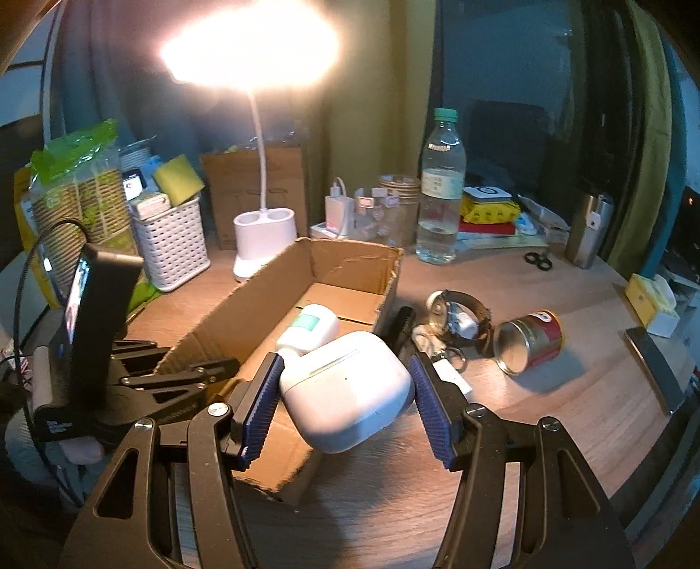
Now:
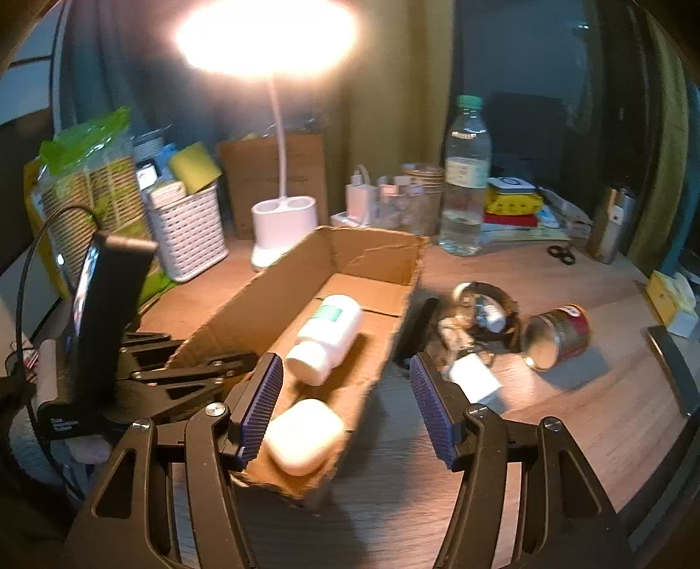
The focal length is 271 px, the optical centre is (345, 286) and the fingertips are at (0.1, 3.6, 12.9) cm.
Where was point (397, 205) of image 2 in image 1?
[373, 216]
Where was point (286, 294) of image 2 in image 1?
[266, 304]
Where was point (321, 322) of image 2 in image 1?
[299, 330]
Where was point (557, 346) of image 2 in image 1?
[527, 351]
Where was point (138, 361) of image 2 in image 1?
[127, 368]
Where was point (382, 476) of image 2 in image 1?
[358, 475]
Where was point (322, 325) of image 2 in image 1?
[300, 333]
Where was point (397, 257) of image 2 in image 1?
[373, 267]
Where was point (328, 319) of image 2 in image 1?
[306, 327]
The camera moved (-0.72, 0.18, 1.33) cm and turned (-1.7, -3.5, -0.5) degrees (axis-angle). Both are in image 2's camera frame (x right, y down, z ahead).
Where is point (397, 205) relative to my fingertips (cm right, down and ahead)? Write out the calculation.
Same point in image 1: (373, 216)
Lens distortion: small
Corrected for the turn = (373, 216) rotated by (1.7, 3.5, 0.5) degrees = (391, 207)
Parallax in x = 391 − 397 = -6 px, too small to triangulate
Depth ≈ 34.6 cm
Right of the camera ≈ 6.9 cm
Down from the camera ≈ -10.9 cm
From the fingertips = (right, down, depth) − fingertips = (6.9, -10.9, 34.6) − (0.1, 3.6, 12.9) = (6.8, -14.5, 21.7) cm
If I closed now, would that point be between the fingertips? no
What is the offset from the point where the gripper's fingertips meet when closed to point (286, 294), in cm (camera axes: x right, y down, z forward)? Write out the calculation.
Same point in image 1: (266, 304)
Lens distortion: small
Corrected for the turn = (266, 304) rotated by (1.7, 3.5, 0.5) degrees = (284, 295)
Parallax in x = 284 − 286 = -2 px, too small to triangulate
Depth ≈ 26.6 cm
Right of the camera ≈ -6.0 cm
Down from the camera ≈ 0.8 cm
From the fingertips = (right, down, depth) − fingertips = (-6.0, 0.8, 26.6) − (0.1, 3.6, 12.9) = (-6.1, -2.8, 13.7) cm
If I closed now, would that point be between the fingertips? no
